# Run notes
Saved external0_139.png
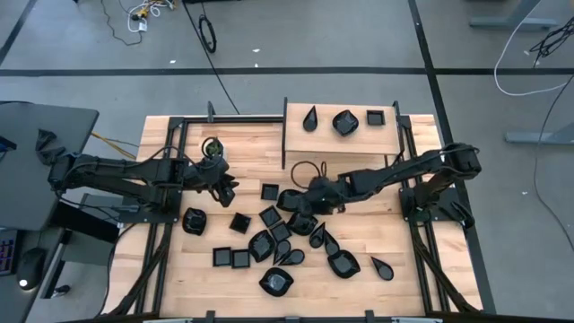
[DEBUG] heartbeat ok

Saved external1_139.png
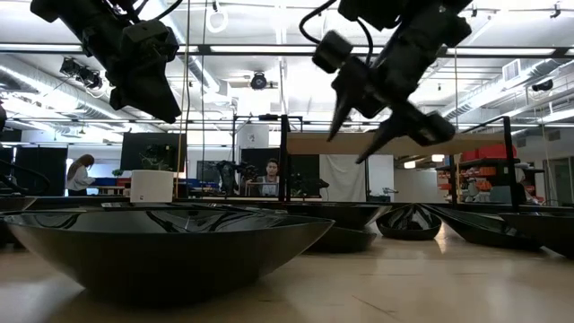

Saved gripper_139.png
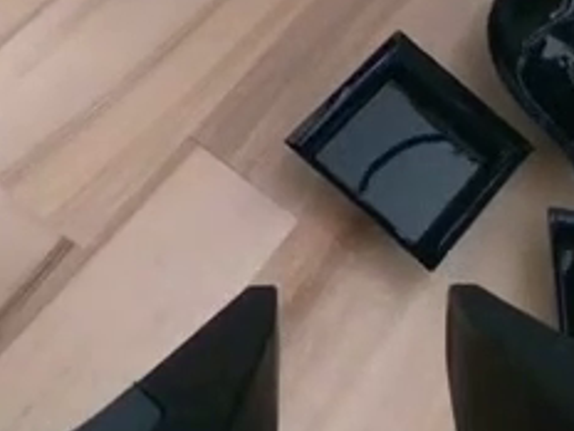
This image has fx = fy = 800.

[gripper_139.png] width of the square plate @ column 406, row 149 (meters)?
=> 0.06
